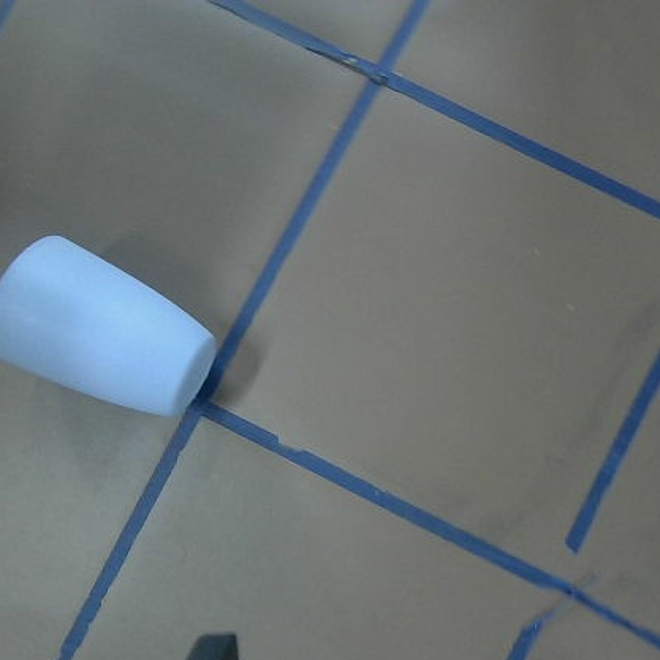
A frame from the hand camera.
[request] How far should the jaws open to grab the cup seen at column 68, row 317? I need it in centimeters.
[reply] Approximately 7.4 centimeters.
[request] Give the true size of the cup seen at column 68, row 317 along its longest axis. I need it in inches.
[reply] 4.8 inches.
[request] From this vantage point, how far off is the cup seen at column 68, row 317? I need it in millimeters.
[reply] 409 millimeters, roughly.
